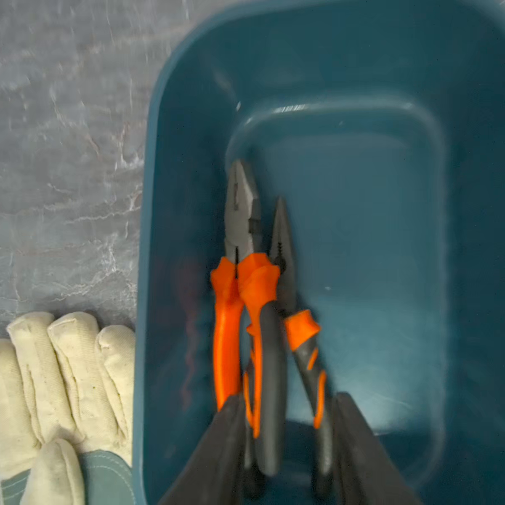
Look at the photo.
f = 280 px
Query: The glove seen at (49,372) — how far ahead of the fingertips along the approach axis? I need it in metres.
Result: 0.076 metres.
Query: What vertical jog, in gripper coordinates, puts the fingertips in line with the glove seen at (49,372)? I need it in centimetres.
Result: Down by 7.1 centimetres.
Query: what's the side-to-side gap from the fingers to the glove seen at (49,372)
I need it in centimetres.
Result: Left by 16.0 centimetres.
